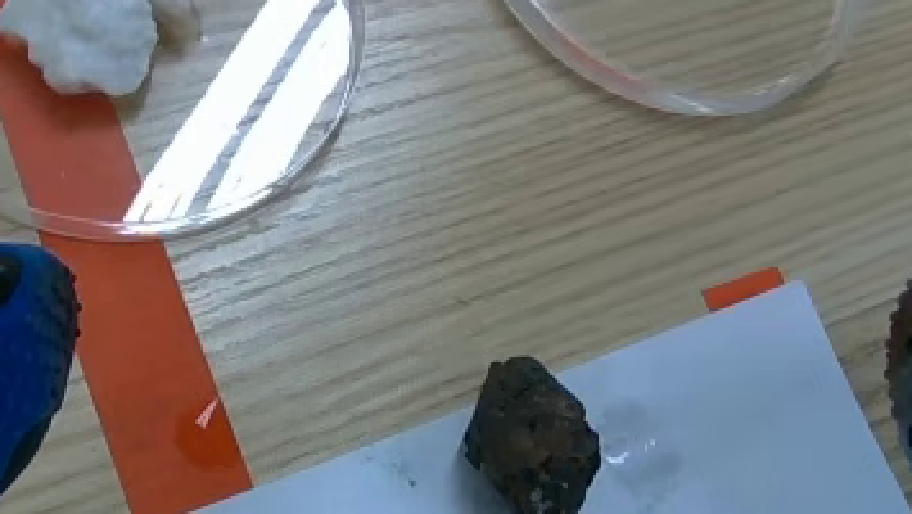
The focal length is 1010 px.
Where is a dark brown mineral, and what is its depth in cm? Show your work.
Pixel: (533, 440)
Edge pixels: (480, 388), (584, 491)
Apparent size = √((584 − 480)² + (491 − 388)²) = 146 px
True size ≈ 2.4 cm
Distance from the camera = focal length × true size / apparent size = 1010 × 2.4 / 146 = 16.6 cm
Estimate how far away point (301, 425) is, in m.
0.174
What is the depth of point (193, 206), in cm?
18.4
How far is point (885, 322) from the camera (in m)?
0.207
